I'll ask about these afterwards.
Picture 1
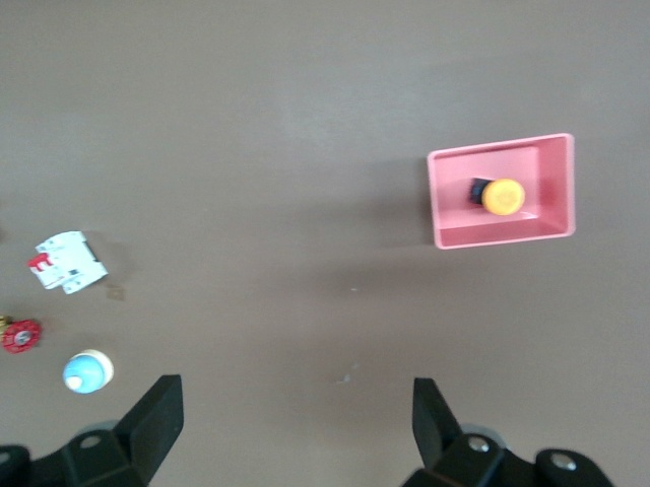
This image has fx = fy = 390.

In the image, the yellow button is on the right.
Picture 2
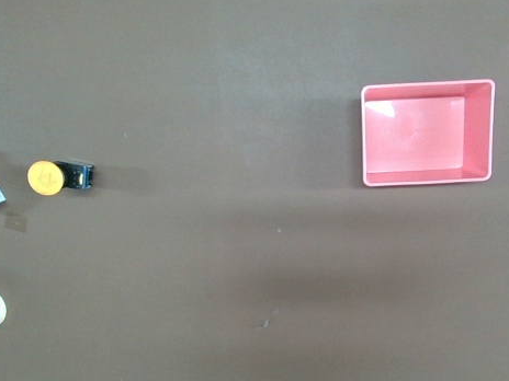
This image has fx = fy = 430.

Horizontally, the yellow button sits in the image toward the left.
